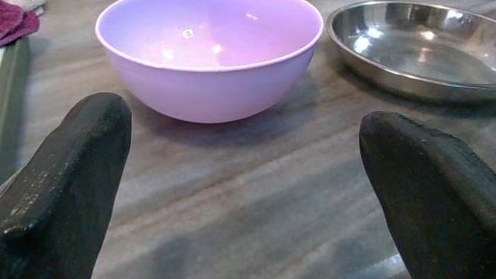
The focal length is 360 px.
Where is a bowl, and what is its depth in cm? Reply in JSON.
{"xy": [209, 52], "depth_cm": 28.6}
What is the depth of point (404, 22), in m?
0.315
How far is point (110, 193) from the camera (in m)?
0.086
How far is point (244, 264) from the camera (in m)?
0.154
